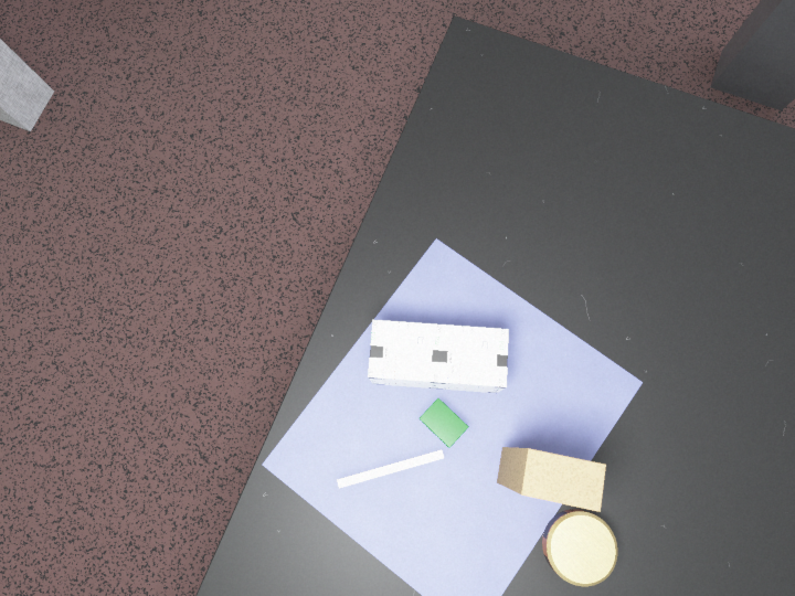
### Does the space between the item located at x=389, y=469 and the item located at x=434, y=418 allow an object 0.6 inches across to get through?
No

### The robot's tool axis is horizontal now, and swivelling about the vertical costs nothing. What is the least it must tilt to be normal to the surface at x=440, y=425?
90 degrees

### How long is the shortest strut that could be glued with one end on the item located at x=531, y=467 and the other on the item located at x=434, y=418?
2.0 inches

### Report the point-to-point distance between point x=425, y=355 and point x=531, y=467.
7.4 inches

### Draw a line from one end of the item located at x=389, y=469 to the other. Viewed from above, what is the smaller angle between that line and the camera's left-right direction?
15 degrees

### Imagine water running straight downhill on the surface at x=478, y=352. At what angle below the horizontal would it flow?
0 degrees

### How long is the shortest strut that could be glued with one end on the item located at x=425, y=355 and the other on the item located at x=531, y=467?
2.7 inches

